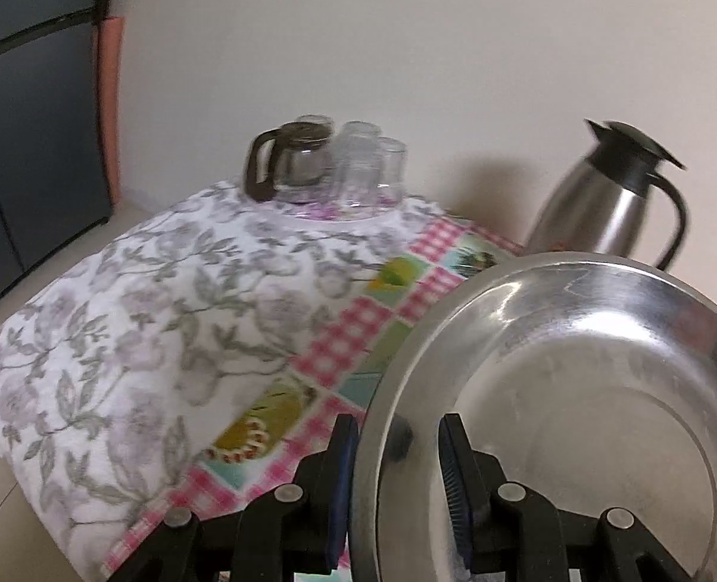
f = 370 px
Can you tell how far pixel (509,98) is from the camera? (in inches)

19.0 inches.

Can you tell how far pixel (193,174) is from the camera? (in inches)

37.9 inches.

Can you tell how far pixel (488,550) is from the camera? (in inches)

2.2 inches.

